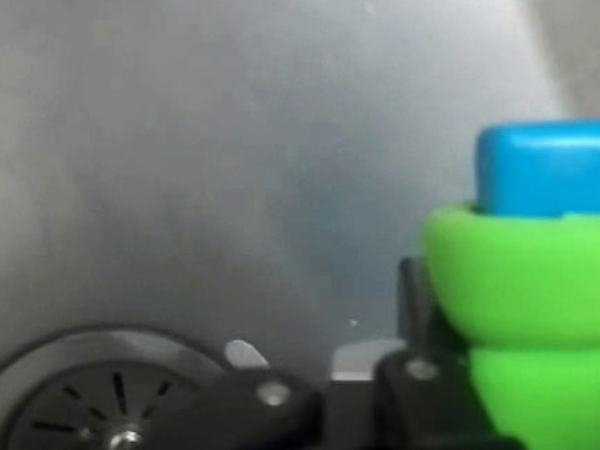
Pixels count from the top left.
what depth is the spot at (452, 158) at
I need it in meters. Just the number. 0.318
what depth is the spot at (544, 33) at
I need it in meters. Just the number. 0.305
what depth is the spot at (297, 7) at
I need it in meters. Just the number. 0.306
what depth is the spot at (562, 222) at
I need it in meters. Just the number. 0.138
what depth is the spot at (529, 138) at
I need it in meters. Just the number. 0.140
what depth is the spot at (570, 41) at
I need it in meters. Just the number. 0.306
